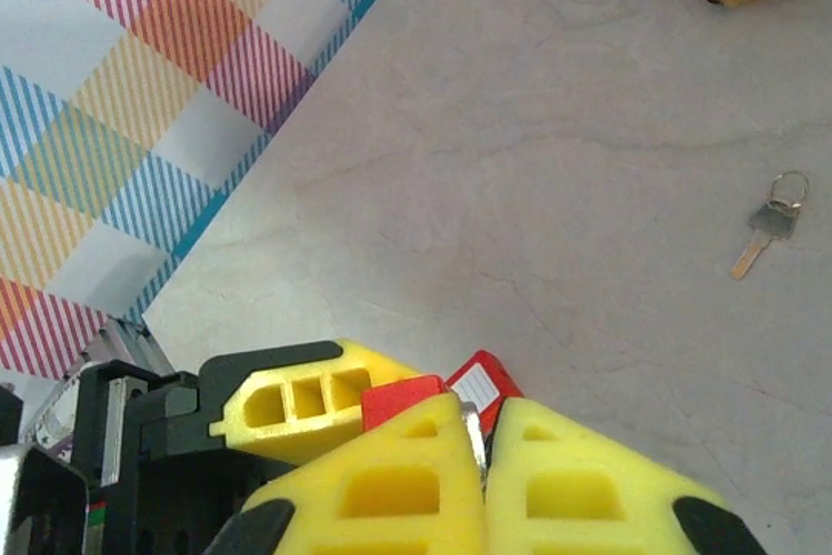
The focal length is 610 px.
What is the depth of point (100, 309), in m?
0.643
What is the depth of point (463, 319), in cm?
41.6
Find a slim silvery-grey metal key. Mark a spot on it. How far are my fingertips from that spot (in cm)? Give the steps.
Where the fingertips would meet: at (482, 434), depth ≈ 9.3 cm
Slim silvery-grey metal key: at (772, 223), depth ≈ 33.8 cm
Forward = object depth - fingertip depth = 33.8 - 9.3 = 24.5 cm
Right of the fingertips ≈ 16.7 cm
Down from the fingertips ≈ -2.5 cm
Total distance = √(forward² + right² + down²) = √(24.5² + 16.7² + (-2.5)²) = 29.8 cm
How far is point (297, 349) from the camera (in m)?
0.175
